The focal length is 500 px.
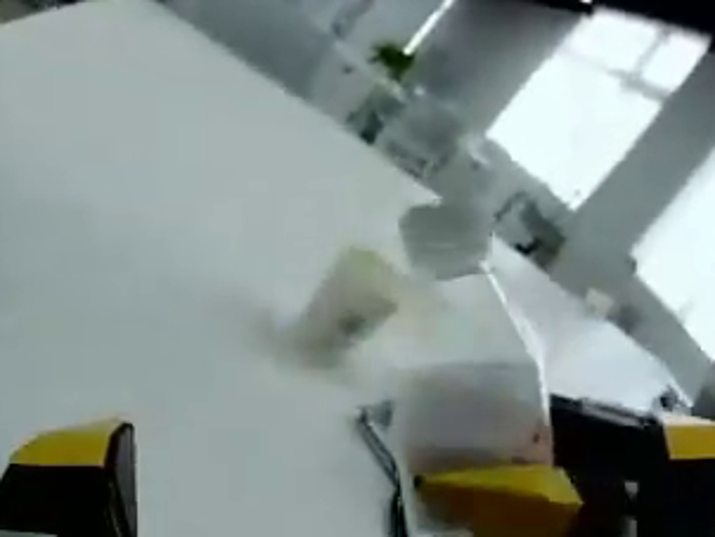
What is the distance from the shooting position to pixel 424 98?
3266 millimetres

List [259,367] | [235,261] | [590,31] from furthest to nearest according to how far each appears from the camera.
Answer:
1. [590,31]
2. [235,261]
3. [259,367]

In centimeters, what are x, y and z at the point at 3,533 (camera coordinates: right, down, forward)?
(-5.6, 4.4, 5.7)

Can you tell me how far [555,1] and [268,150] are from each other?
211.71 inches

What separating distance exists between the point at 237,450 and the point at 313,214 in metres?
0.40

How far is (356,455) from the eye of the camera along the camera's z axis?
1.120ft

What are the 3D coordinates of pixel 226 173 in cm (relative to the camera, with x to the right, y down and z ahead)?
(-15.0, -10.6, 55.2)

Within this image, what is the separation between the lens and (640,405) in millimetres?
1036

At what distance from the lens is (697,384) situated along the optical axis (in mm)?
2145

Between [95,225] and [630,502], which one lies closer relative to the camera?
[630,502]

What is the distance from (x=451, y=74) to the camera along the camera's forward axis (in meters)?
5.49

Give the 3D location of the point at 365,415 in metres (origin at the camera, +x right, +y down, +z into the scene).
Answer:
(0.006, 0.112, 0.373)

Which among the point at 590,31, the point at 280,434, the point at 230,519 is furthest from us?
the point at 590,31

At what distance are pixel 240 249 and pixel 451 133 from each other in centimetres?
323.9

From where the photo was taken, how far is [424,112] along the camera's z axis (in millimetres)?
3323

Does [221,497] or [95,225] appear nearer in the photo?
[221,497]

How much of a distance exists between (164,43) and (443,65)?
5452 millimetres

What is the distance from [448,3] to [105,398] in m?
6.25

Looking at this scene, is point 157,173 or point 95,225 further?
point 157,173

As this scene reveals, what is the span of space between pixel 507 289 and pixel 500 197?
2.97 m

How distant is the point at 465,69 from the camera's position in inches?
210.53

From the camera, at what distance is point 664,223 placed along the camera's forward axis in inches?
108.12

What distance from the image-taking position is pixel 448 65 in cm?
558.1
